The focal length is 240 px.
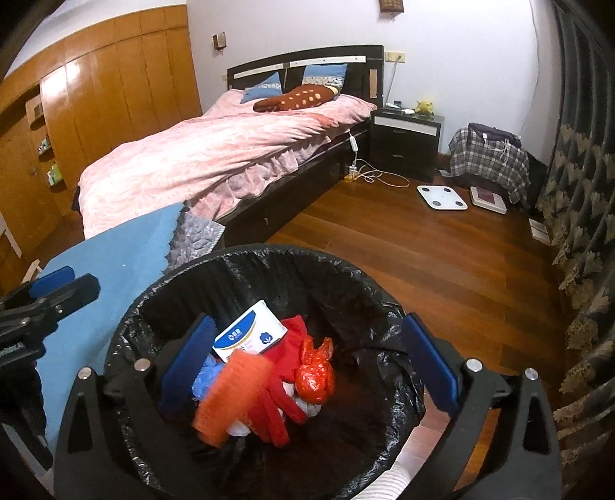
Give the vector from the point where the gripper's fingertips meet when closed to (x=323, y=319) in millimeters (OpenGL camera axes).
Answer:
(19, -55, -186)

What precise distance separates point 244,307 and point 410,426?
0.871ft

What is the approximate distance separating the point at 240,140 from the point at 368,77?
135.9 centimetres

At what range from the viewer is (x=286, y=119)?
1085 millimetres

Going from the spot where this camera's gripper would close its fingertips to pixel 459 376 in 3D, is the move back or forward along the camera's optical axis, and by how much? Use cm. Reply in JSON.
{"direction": "back", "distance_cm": 6.7}

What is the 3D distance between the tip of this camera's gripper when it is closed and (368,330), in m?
0.13

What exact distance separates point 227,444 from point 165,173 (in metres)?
0.83

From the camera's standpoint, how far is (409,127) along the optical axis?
4.335ft

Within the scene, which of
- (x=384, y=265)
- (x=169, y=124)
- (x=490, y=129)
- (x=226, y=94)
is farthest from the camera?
(x=169, y=124)

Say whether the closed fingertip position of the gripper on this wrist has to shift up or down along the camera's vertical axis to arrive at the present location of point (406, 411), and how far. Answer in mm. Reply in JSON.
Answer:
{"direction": "down", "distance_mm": 88}

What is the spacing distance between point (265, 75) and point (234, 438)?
2761 millimetres

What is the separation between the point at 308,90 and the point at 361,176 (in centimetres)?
76.1

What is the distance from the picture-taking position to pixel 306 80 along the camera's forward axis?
1.63 meters

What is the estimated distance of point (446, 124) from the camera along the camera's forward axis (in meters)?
1.40

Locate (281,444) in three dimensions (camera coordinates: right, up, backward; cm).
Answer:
(-3.3, -23.1, -21.3)

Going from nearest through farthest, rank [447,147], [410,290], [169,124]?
[410,290]
[447,147]
[169,124]

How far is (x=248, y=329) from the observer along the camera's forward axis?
29.1cm

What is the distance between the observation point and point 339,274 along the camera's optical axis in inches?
11.05

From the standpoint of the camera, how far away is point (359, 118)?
1.47 metres

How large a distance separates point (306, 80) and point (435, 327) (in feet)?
6.63

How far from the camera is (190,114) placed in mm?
2785

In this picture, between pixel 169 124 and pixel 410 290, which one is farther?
pixel 169 124

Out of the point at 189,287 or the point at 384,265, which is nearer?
the point at 189,287

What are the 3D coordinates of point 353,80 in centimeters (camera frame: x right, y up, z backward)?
(36.4, 140.5, -152.5)

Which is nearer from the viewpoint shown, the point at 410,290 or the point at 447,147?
the point at 410,290

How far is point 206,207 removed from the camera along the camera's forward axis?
80.7 centimetres

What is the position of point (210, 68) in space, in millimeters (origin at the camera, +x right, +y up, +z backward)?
(-1359, 2537, -2282)
